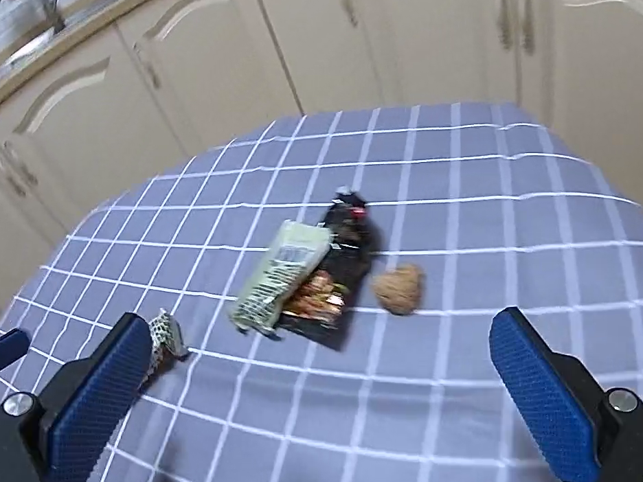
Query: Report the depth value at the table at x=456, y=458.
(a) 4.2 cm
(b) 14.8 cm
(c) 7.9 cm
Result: (b) 14.8 cm
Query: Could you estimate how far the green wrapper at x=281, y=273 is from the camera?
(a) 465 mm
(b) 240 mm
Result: (b) 240 mm
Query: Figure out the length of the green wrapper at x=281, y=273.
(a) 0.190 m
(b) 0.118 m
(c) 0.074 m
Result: (c) 0.074 m
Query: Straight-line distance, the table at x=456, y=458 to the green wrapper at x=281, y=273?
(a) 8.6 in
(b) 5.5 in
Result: (b) 5.5 in
